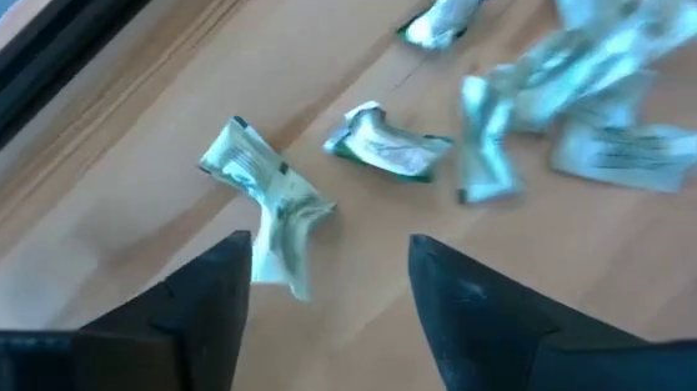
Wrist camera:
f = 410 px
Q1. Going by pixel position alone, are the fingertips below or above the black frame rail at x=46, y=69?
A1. The fingertips appear below the black frame rail at x=46, y=69 in the picture.

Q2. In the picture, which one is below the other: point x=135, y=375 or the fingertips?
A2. In the picture, point x=135, y=375 is below the fingertips.

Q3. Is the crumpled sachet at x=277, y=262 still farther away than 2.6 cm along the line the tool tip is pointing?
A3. yep

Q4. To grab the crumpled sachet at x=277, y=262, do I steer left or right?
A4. My answer: left.

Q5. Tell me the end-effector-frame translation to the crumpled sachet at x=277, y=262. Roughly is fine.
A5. In the gripper's own frame, the offset from the fingertips to the crumpled sachet at x=277, y=262 is 0.02 m to the left, 0.03 m down and 0.04 m forward.

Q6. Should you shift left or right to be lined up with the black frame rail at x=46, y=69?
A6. Left!

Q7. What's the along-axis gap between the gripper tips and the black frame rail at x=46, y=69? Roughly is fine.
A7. Roughly 0.09 m ahead of the tips.

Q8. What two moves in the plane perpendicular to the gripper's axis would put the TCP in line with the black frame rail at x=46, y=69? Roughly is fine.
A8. It's 0.13 m to the left and 0.04 m up.

